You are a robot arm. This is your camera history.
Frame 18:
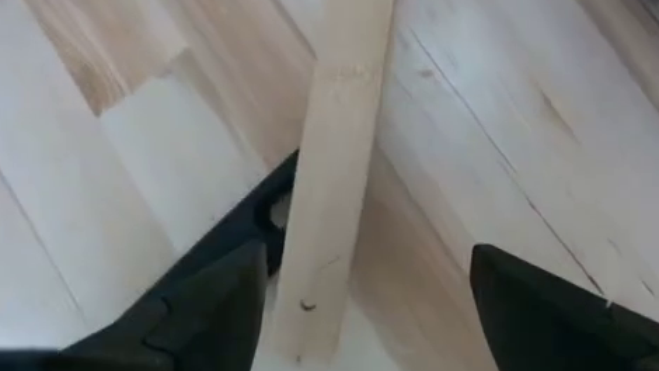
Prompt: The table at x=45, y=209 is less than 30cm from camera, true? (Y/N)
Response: Y.

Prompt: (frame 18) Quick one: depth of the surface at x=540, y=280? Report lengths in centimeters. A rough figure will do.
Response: The depth of the surface at x=540, y=280 is 8cm.

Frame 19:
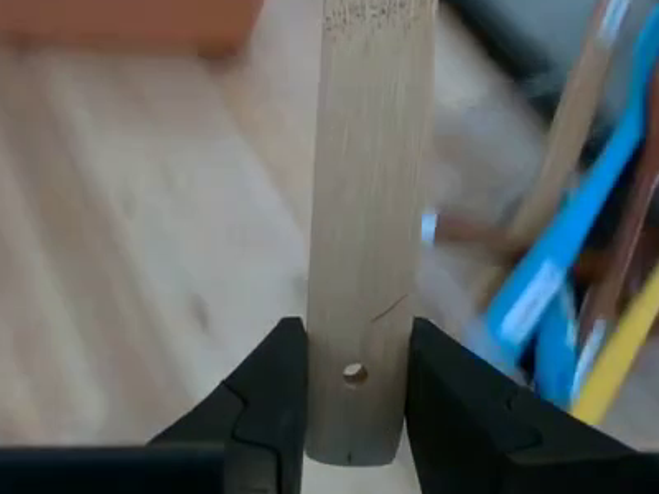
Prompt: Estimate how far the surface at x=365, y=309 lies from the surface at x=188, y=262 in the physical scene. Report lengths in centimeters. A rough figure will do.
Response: A straight line from the surface at x=188, y=262 to the surface at x=365, y=309 would be 21cm long.

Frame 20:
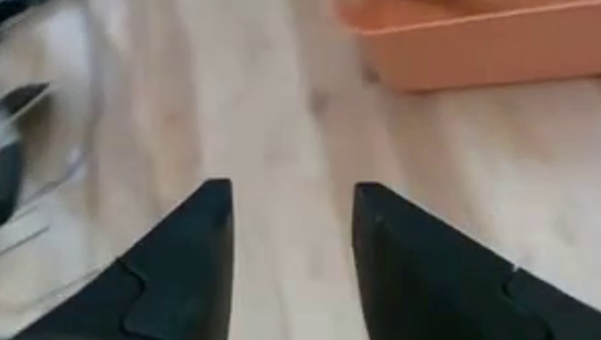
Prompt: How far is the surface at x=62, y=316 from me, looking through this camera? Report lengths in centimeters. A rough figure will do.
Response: The distance from the camera to the surface at x=62, y=316 is 6cm.

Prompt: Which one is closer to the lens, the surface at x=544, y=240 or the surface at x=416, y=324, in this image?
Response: The surface at x=544, y=240 and the surface at x=416, y=324 differ in depth, and the closer of them is the surface at x=416, y=324.

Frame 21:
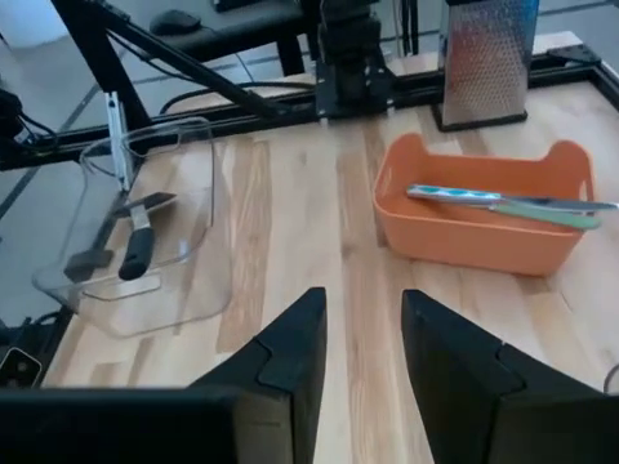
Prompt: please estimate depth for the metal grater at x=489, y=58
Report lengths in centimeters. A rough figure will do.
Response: The estimated depth of the metal grater at x=489, y=58 from the camera is 54cm.

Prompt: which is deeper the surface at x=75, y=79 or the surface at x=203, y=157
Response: Out of the surface at x=75, y=79 and the surface at x=203, y=157, the one further from the camera is the surface at x=75, y=79.

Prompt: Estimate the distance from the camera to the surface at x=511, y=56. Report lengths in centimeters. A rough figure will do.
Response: The surface at x=511, y=56 sits 54cm from the camera.

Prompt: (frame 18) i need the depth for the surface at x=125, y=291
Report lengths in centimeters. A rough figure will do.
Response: The camera sees the surface at x=125, y=291 at a depth of 16cm.

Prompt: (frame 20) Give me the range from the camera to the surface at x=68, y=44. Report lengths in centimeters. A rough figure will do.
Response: The depth of the surface at x=68, y=44 is 65cm.

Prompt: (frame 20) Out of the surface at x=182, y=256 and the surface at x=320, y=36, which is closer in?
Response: Between the surface at x=182, y=256 and the surface at x=320, y=36, the lens is nearest to the surface at x=182, y=256.

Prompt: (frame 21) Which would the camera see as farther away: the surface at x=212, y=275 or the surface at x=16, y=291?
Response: Between the surface at x=212, y=275 and the surface at x=16, y=291, the object deeper in the scene is the surface at x=16, y=291.

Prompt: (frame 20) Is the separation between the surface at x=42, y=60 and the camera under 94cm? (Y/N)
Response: Y.

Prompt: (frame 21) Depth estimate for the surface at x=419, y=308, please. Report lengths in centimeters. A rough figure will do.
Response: The distance between the lens and the surface at x=419, y=308 is 9cm.

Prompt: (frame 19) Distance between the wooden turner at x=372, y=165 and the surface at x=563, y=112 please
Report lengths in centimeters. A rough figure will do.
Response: Between the wooden turner at x=372, y=165 and the surface at x=563, y=112, the distance is 26cm.

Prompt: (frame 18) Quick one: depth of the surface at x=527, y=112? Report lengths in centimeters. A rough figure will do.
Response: The distance between the camera and the surface at x=527, y=112 comes out to 15cm.

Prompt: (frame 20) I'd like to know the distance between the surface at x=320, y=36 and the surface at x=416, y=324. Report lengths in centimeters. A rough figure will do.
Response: Measured in 3D, the distance from the surface at x=320, y=36 to the surface at x=416, y=324 is 46cm.

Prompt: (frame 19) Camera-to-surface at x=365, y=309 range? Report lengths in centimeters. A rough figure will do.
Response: The surface at x=365, y=309 is at a depth of 9cm.

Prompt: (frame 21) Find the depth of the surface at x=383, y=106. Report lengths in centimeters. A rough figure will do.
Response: The distance from the camera to the surface at x=383, y=106 is 66cm.

